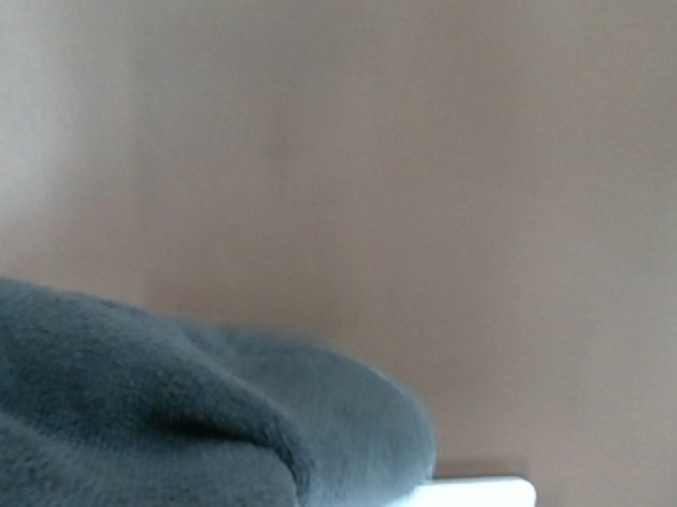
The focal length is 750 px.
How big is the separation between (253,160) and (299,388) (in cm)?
19.1

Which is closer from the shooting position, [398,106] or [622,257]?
[398,106]

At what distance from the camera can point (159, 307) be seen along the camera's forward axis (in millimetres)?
371

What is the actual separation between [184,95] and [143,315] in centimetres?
24.4

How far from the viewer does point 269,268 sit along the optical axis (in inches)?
15.30

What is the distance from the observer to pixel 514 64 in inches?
16.69

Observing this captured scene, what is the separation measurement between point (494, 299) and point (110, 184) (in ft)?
0.727

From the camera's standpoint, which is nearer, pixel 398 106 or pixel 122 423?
pixel 122 423

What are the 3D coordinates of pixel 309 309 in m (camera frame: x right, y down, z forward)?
(-0.016, 0.030, 0.398)

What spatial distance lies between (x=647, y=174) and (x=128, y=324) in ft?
1.306

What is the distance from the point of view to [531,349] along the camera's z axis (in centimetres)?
44.9

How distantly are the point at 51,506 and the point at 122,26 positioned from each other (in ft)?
0.960

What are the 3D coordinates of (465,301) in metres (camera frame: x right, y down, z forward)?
(0.071, 0.028, 0.430)

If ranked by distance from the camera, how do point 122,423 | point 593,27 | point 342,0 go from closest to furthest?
point 122,423, point 342,0, point 593,27

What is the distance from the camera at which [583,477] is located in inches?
18.65

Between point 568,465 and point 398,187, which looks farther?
point 568,465

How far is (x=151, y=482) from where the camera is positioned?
0.113 meters

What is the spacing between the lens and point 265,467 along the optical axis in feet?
0.412

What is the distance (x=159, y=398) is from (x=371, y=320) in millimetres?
291

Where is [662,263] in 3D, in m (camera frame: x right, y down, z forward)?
(0.196, 0.007, 0.474)

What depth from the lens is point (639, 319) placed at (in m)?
0.473

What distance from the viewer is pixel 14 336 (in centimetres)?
12.3

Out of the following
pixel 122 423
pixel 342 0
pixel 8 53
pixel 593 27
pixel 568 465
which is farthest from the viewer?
pixel 568 465
